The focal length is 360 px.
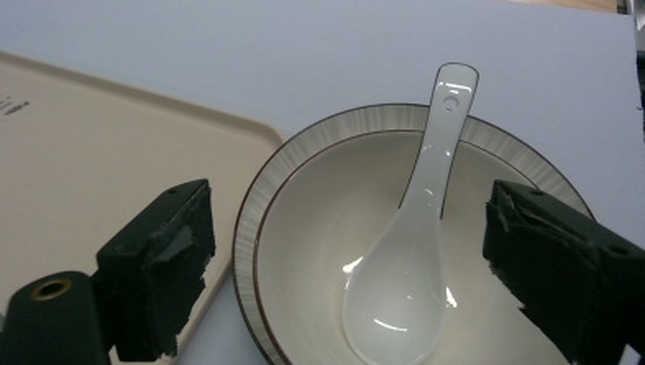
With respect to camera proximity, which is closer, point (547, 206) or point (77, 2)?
point (547, 206)

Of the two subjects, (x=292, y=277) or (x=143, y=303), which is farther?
(x=292, y=277)

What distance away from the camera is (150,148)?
26.0cm

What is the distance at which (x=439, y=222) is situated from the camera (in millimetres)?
153

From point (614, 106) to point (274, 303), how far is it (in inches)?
11.04

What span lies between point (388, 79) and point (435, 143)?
6.02 inches

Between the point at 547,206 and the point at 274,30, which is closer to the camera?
the point at 547,206

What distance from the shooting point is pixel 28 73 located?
32.3 centimetres

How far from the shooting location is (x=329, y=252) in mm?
179

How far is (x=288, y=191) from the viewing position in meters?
0.150

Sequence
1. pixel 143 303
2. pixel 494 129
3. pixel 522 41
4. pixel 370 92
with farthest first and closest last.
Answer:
pixel 522 41 > pixel 370 92 > pixel 494 129 > pixel 143 303

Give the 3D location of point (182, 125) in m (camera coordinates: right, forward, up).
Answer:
(-0.107, 0.270, 0.043)

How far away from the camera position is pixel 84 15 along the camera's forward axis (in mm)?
383

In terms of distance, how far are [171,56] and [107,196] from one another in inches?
6.13

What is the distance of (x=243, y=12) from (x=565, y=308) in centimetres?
37.7

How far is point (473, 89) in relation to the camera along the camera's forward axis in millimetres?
153

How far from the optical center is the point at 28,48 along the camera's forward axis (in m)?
0.352

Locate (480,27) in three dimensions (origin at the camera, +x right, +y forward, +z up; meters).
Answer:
(0.142, 0.320, 0.140)

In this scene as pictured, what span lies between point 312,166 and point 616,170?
20.7 centimetres

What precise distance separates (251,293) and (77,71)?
0.888 feet

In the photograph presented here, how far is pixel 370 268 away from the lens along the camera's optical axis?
0.163 metres

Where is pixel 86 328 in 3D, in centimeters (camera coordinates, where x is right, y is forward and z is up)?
(-3.6, 5.3, -2.2)

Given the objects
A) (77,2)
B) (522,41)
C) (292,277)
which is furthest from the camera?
(77,2)
